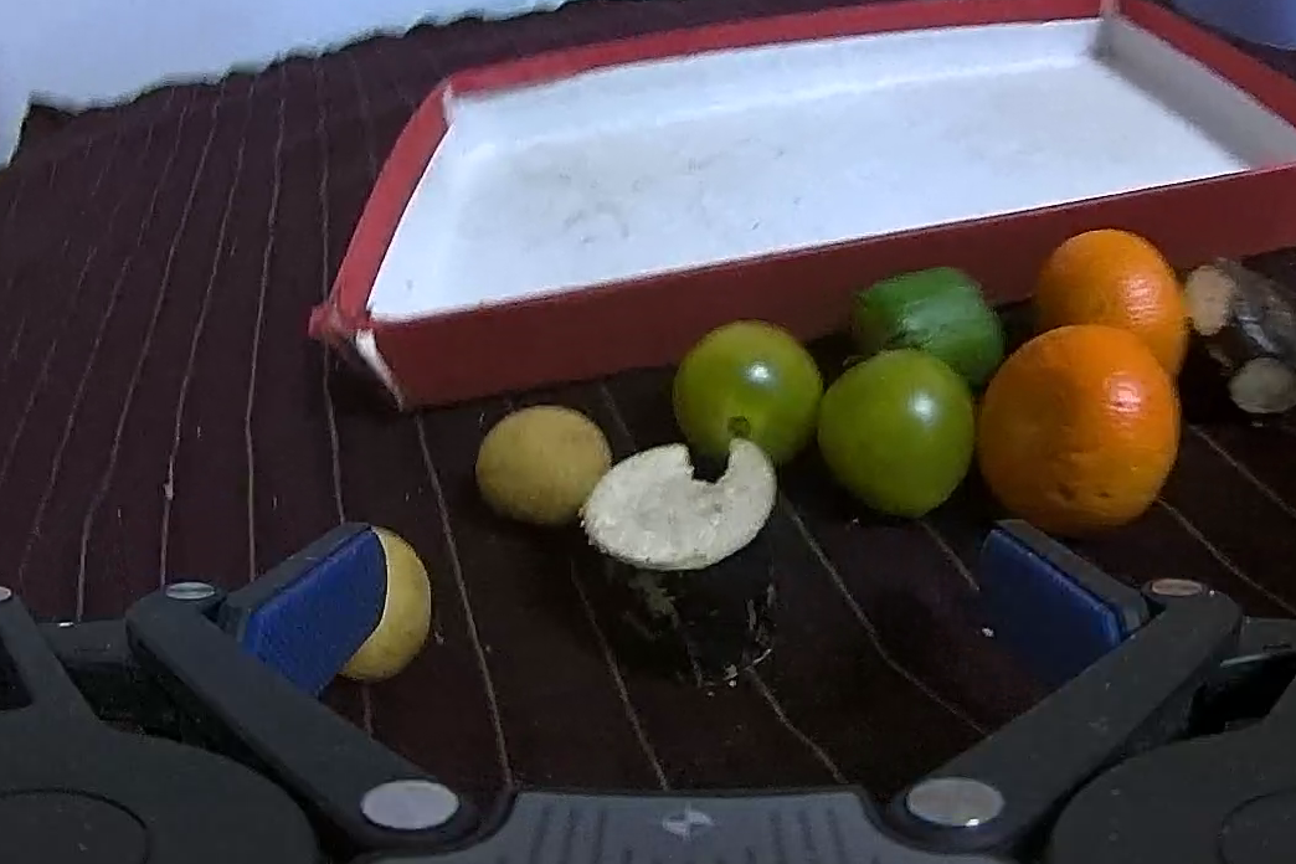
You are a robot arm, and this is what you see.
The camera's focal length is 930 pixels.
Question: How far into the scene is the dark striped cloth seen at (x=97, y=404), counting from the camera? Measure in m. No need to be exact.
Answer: 0.27 metres

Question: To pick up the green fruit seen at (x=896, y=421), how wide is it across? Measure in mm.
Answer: 34 millimetres

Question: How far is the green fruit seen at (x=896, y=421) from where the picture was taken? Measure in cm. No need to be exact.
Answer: 19 centimetres

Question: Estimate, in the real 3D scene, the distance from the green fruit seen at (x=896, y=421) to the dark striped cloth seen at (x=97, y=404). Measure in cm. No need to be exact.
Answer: 26 centimetres

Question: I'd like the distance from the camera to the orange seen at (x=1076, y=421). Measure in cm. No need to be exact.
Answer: 17 centimetres

